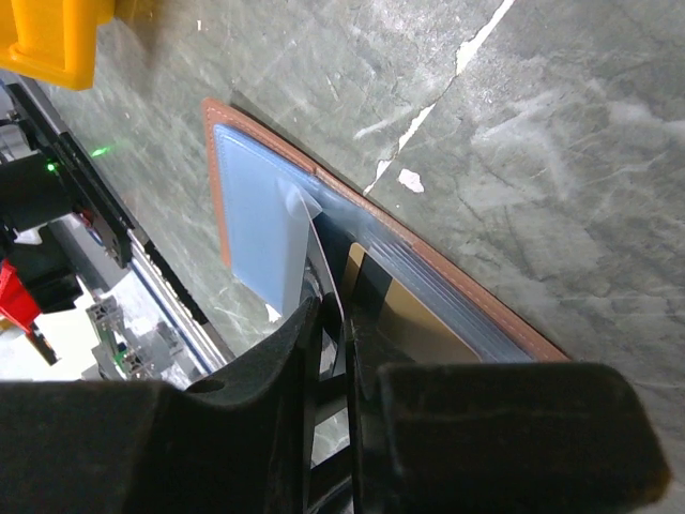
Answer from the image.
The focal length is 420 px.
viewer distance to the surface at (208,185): 8.6 in
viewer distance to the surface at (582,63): 3.1 in
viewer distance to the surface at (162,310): 16.3 in
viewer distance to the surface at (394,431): 1.3 in
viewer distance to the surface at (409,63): 4.1 in
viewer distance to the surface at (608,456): 1.2 in
